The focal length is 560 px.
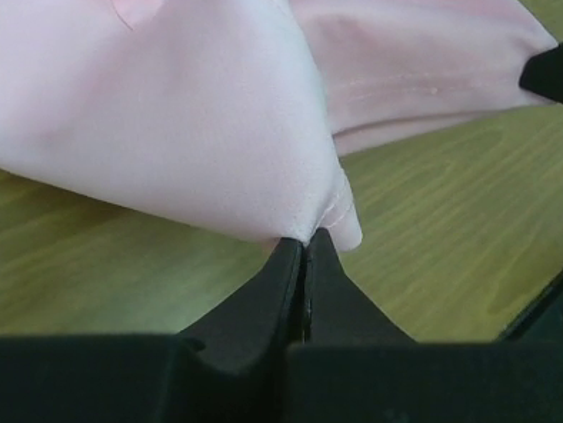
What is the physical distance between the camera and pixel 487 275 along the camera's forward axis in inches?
13.89

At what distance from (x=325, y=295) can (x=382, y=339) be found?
20 mm

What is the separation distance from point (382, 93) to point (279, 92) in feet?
0.269

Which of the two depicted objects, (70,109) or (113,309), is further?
(113,309)

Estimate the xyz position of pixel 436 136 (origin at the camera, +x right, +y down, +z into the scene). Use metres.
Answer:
(0.098, -0.047, 0.344)

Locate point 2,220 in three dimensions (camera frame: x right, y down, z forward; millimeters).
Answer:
(-102, 3, 215)

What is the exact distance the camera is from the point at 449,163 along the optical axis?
0.347 meters

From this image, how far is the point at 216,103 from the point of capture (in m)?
0.154

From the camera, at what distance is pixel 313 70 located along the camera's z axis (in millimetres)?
171

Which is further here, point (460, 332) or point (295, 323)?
point (460, 332)

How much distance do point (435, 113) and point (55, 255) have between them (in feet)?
0.524

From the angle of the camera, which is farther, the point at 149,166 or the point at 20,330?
the point at 20,330

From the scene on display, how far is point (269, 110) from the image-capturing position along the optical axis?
150mm

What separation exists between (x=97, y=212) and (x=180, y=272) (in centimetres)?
4.3

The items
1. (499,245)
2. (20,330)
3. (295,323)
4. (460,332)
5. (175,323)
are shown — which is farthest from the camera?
(499,245)

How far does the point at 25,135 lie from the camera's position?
0.613 ft

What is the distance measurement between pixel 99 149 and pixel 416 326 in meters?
0.210

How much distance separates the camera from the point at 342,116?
0.730 feet

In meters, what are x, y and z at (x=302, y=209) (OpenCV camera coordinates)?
(0.005, -0.001, 0.142)

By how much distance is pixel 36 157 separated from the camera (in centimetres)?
18.5

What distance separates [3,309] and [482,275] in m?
0.266

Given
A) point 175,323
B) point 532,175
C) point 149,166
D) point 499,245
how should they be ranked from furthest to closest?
point 532,175 → point 499,245 → point 175,323 → point 149,166

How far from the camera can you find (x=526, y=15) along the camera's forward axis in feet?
0.697
